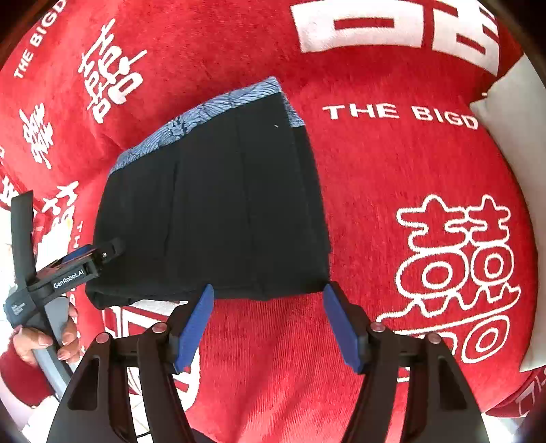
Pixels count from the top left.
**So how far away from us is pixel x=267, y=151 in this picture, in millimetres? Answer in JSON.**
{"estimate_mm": 151}

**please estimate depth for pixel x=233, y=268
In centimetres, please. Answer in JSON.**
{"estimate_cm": 13.9}

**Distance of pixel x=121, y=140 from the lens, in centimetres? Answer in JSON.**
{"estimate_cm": 29.8}

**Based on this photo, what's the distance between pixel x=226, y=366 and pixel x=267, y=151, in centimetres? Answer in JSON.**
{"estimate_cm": 20.4}

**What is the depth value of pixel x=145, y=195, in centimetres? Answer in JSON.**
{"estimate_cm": 19.3}

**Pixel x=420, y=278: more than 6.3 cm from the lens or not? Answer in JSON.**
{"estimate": true}

